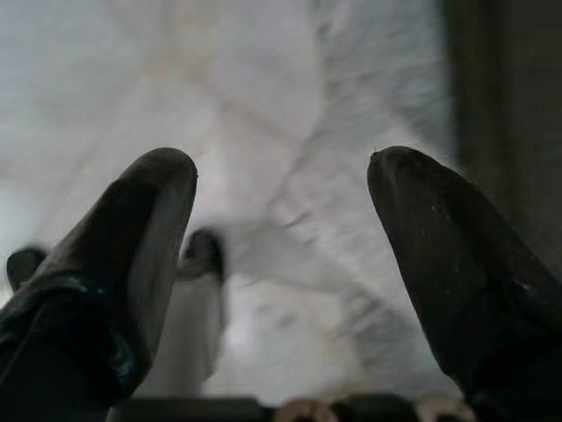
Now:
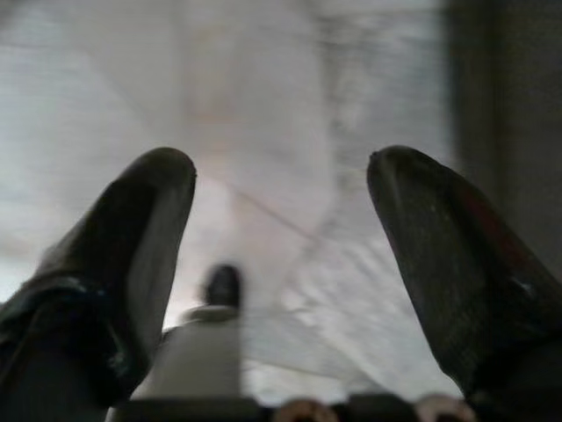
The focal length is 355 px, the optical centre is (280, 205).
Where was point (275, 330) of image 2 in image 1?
[270, 244]
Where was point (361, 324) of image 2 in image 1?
[358, 237]
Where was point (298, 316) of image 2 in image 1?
[292, 230]
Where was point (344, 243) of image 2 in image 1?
[336, 153]
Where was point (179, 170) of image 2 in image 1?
on the gripper
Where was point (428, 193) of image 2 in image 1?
on the gripper
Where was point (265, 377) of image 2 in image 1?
[262, 294]
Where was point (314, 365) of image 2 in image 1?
[312, 280]
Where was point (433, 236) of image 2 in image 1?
on the gripper
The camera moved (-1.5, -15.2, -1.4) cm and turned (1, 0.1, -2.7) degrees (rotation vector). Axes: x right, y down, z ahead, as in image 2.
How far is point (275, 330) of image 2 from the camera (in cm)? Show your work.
Same point in image 1: (270, 244)
Lens distortion: small
With the camera's turn undone = (270, 244) rotated by (-1, -0.1, 2.7) degrees = (267, 250)
Parallax in y = 250 - 330 = -80 px
Pixels from centre = 250 - 205 = 45 px
Depth = (focal length × move down - pixels from centre × move ahead) / parallax = (355 × (-15.2) - 45 × (-1.4)) / (-80) = (-5396 - (-63)) / (-80) = -5333 / (-80) = 66.7 cm
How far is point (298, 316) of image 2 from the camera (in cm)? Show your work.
Same point in image 1: (292, 230)
Lens distortion: small
With the camera's turn undone = (292, 230) rotated by (-1, -0.1, 2.7) degrees = (290, 237)
Parallax in y = 237 - 316 = -79 px
Pixels from centre = 237 - 205 = 32 px
Depth = (focal length × move down - pixels from centre × move ahead) / parallax = (355 × (-15.2) - 32 × (-1.4)) / (-79) = (-5396 - (-44.8)) / (-79) = -5351.2 / (-79) = 67.7 cm
